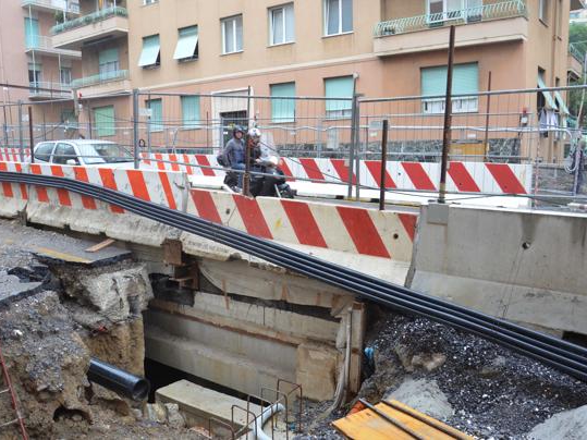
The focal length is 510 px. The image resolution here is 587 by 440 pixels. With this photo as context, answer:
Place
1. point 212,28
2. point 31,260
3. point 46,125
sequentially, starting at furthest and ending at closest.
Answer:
1. point 212,28
2. point 46,125
3. point 31,260

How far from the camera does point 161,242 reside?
634 cm

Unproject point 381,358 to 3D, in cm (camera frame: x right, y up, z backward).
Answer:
(76, -120, -442)

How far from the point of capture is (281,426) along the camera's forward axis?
16.1 ft

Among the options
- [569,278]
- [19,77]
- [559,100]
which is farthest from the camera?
[19,77]

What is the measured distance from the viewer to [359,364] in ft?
15.8

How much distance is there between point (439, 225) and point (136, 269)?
3897mm

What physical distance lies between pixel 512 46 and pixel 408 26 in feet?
11.7

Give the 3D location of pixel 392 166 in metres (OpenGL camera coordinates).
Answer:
(1.91, 1.04, -9.86)

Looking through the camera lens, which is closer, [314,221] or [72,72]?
[314,221]

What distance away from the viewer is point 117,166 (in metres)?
10.6

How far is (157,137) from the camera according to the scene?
46.5 ft

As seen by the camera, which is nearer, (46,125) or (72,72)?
(46,125)

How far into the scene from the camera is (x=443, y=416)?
3406mm

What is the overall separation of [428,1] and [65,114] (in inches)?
519

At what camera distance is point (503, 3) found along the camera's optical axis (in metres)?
16.3

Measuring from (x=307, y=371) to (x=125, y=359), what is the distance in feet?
7.22

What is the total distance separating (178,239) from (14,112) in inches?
507

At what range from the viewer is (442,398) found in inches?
142

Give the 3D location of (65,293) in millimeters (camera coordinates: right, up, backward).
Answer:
(-2762, -892, -6206)

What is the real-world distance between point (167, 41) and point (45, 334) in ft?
78.9

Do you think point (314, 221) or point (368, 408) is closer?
point (368, 408)

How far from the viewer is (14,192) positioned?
8415 millimetres
